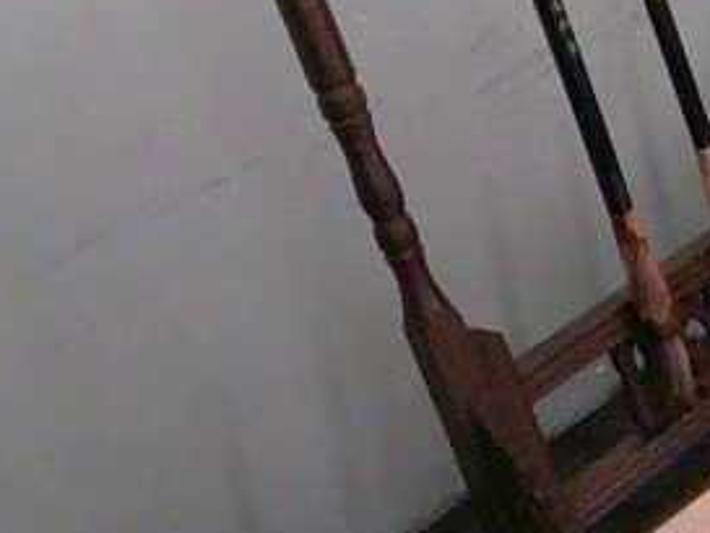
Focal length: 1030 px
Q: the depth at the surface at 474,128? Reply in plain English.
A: The surface at 474,128 sits 16.7 inches from the camera.
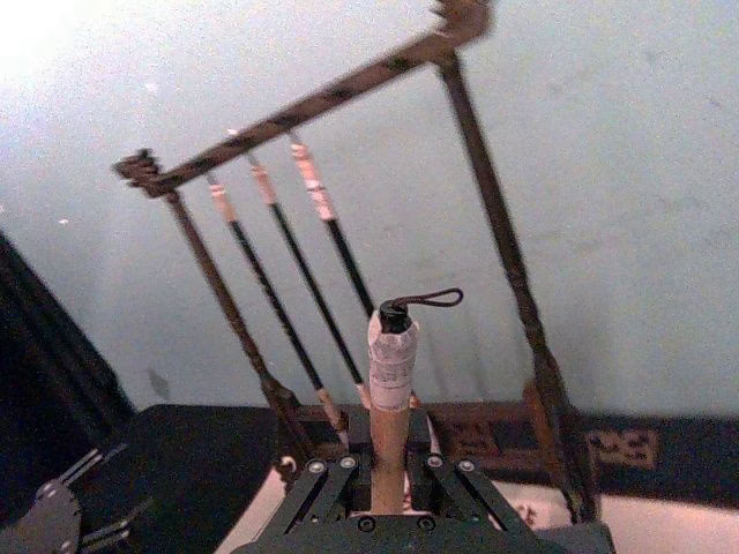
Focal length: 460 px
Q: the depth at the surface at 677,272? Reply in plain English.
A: The surface at 677,272 sits 13.1 inches from the camera.
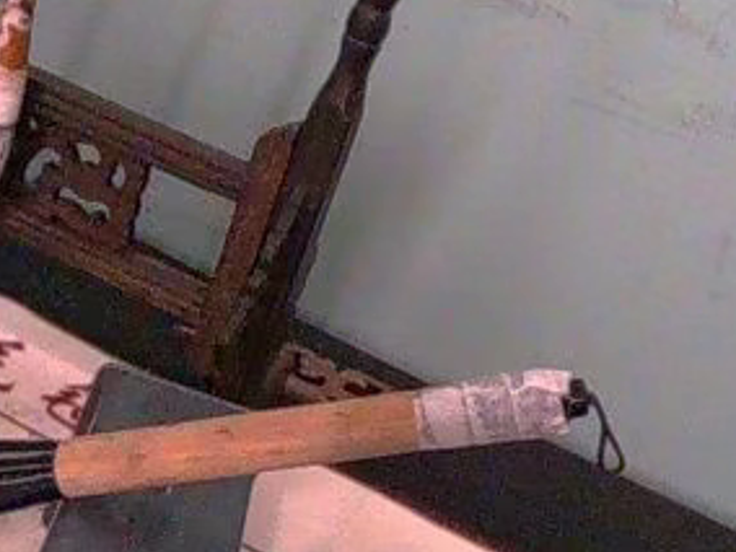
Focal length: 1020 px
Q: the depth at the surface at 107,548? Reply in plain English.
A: The surface at 107,548 sits 9.1 inches from the camera.
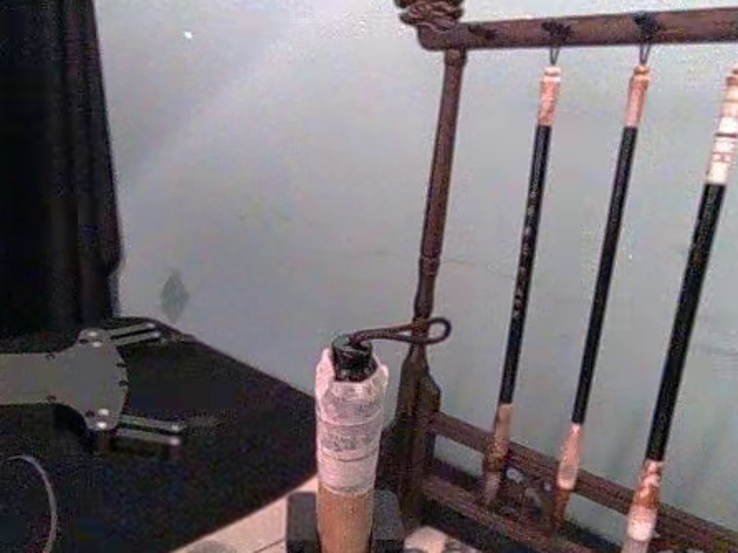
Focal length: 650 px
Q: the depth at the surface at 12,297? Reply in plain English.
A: The surface at 12,297 sits 36.3 inches from the camera.
